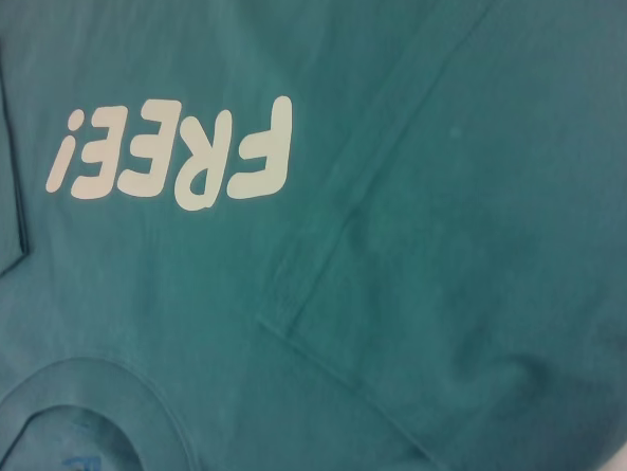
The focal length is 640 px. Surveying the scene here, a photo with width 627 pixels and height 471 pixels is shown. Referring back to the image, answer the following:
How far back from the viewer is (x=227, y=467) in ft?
0.88

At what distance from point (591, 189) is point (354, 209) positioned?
91 millimetres

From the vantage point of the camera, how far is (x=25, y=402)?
348 millimetres

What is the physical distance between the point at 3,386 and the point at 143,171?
5.71 inches

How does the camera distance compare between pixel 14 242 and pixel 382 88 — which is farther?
pixel 14 242

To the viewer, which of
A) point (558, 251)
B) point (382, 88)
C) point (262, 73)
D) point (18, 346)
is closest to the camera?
point (558, 251)

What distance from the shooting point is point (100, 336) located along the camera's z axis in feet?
1.08

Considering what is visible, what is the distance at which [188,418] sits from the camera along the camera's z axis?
28.7 centimetres

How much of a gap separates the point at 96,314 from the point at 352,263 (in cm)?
15.2

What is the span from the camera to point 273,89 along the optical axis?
1.017 feet

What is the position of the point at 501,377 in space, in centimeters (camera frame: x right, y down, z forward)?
(6.4, 4.8, 22.0)

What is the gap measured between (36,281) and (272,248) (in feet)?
0.54

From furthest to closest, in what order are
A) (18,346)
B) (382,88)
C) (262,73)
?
1. (18,346)
2. (262,73)
3. (382,88)

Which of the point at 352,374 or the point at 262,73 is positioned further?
the point at 262,73

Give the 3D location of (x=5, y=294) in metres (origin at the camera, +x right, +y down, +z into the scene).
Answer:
(-0.182, 0.035, 0.383)

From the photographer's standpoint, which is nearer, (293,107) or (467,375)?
(467,375)

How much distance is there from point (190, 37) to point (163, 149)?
6.5 centimetres

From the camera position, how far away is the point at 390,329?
0.25 meters

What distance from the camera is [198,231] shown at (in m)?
0.31

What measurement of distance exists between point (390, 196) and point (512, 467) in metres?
0.11

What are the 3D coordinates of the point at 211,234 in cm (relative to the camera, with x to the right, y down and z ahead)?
(-4.9, 0.0, 30.7)

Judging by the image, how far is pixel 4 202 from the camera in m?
0.41

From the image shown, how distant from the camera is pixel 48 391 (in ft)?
1.12
